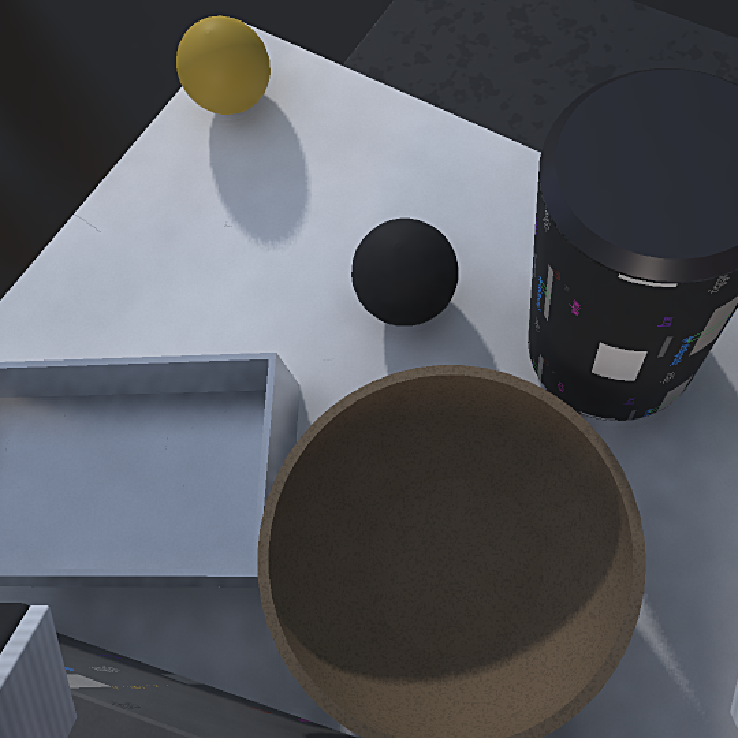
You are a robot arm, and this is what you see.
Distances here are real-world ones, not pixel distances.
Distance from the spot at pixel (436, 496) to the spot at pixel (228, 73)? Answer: Around 21 cm.
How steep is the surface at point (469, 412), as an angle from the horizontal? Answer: Around 64 deg.
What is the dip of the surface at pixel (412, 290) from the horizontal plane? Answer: Around 49 deg.
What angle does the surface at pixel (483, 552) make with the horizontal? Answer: Around 0 deg.
